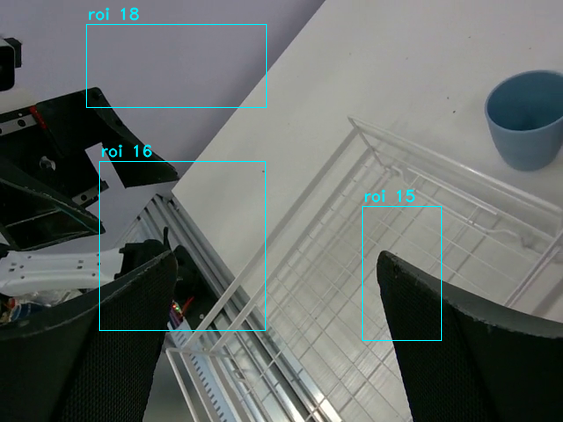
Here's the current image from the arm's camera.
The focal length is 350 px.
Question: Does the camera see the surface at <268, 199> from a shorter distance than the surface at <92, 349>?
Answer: No.

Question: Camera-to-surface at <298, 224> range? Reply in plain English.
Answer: The depth is 0.586 metres.

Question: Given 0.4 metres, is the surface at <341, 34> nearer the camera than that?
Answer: No.

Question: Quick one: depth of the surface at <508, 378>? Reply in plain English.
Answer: Roughly 0.064 metres from the viewpoint.

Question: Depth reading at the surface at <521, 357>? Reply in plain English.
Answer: 0.061 metres.

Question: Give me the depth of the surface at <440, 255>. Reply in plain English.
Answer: It's 0.439 metres away.

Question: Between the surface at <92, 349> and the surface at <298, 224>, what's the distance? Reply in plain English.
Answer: approx 0.509 metres

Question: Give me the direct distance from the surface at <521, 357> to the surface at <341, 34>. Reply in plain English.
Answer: That's roughly 0.788 metres.

